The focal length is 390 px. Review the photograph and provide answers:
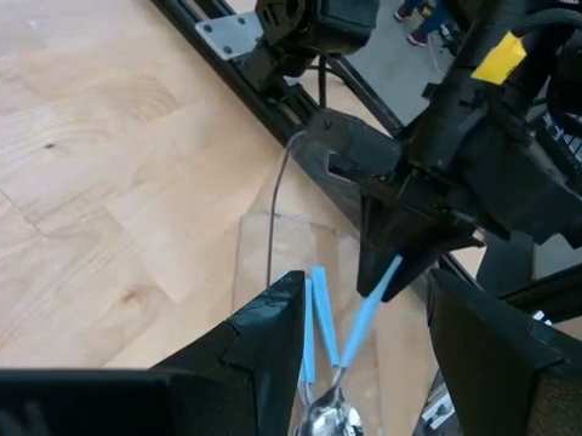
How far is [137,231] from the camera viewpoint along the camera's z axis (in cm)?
31.6

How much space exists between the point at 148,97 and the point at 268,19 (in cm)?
13.6

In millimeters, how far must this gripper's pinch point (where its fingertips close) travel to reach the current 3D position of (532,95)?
177

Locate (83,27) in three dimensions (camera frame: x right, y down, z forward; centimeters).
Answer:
(-19.2, -17.7, 38.0)

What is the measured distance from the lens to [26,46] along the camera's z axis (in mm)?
342

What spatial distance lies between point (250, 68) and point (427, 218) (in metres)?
0.274

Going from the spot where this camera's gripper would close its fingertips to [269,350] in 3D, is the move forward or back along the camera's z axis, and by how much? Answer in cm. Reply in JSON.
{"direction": "back", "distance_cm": 4.1}

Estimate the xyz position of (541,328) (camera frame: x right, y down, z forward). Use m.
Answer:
(0.044, 0.020, 0.066)

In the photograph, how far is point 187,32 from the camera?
0.435 metres

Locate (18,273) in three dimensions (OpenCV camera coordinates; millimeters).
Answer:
(-174, 36, 265)

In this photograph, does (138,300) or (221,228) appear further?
(221,228)

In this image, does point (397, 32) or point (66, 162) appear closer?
point (66, 162)

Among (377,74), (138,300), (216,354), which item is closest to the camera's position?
(216,354)

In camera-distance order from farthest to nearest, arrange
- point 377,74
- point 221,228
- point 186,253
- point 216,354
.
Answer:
point 377,74 > point 221,228 > point 186,253 > point 216,354

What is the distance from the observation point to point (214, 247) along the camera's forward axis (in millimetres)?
342

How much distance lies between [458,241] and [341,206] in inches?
7.83

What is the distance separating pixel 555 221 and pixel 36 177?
33.8 cm

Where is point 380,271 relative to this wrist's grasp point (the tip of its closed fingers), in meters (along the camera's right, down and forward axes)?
(0.040, 0.016, 0.151)

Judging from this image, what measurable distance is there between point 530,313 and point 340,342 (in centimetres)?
19.3

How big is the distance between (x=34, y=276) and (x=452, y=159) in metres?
0.274

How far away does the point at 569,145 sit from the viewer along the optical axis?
25.19 inches

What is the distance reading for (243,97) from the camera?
1.427ft

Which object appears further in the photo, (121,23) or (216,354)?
(121,23)

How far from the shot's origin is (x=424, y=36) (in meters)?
2.944

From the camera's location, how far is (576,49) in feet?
0.602

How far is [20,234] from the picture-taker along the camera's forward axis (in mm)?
276

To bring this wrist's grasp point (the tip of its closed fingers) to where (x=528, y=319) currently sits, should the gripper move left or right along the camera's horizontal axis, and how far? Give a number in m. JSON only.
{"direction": "right", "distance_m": 0.025}
